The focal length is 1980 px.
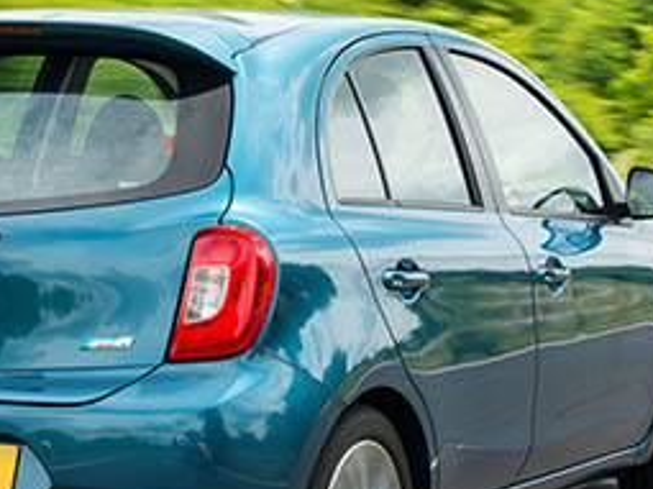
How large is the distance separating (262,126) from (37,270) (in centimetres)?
65

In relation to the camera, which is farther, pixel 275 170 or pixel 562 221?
pixel 562 221

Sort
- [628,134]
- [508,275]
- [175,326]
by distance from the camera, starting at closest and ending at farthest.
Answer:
[175,326], [508,275], [628,134]

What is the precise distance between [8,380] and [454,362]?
4.11ft

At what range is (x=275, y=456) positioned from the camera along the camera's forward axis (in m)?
4.47

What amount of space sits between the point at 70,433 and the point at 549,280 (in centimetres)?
183

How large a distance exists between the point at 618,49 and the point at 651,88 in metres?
0.70

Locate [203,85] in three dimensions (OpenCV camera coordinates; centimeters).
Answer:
(-30, -39, 482)

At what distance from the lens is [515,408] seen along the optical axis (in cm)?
554

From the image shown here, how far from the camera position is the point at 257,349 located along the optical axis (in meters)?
4.48

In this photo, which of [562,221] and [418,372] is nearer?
[418,372]

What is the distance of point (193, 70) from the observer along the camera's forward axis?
4848 mm

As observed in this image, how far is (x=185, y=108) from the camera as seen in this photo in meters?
4.78

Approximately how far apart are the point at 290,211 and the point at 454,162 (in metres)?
1.00

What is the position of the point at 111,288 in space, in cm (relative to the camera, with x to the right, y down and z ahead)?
(-49, 10, 449)

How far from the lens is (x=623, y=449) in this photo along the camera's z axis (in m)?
6.40

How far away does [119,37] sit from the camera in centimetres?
486

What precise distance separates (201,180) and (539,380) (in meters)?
1.49

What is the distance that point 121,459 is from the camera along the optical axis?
172 inches

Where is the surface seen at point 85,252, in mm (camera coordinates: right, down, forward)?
(-548, 18, 4529)

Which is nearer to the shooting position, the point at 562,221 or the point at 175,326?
the point at 175,326

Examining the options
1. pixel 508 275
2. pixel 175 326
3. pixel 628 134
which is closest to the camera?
pixel 175 326

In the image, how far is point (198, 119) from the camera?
476cm
